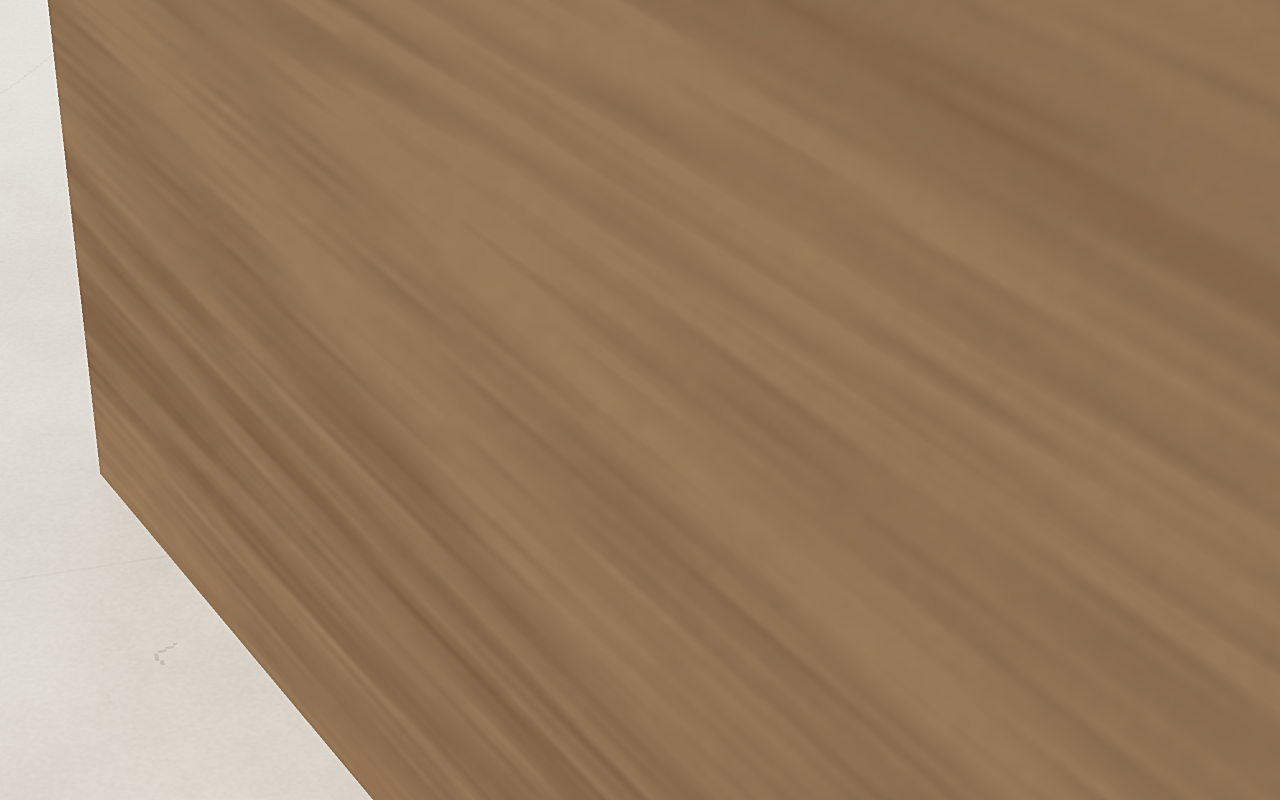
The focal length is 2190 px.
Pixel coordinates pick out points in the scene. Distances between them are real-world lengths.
The spot at pixel x=533, y=212 lies at a distance from the spot at pixel x=1018, y=737 of about 6.6 cm.
The camera sees the spot at pixel x=93, y=294 at a depth of 30.4 cm.
Seen from the camera, the spot at pixel x=1018, y=737 lies at a depth of 15.4 cm.
